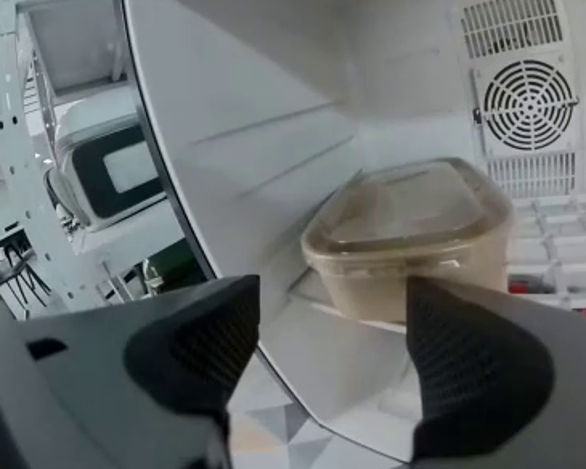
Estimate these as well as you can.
Which has the larger depth value, point (520, 60) or point (416, 48)?
Answer: Point (416, 48).
What's the range from the camera to point (135, 211), in meters? No need to be exact.
Answer: 0.46 metres.
Could you tell me how far apart point (520, 60) and point (116, 122) really are, in meters? No need to be exact.
Answer: 0.61 metres.
how far away is point (240, 127) from the camera in this shot
I need it in meters. No need to be exact.
Answer: 0.15 metres.
What's the depth to point (116, 122), in meters? No need to be exact.
Answer: 0.39 metres.
How far apart, point to point, are point (240, 127) and point (135, 211), in meters? No need to be exact.
Answer: 0.42 metres.
I'd like to know the distance between point (227, 44) and point (296, 256). I need it in meters. No need to be exact.
Answer: 0.16 metres.
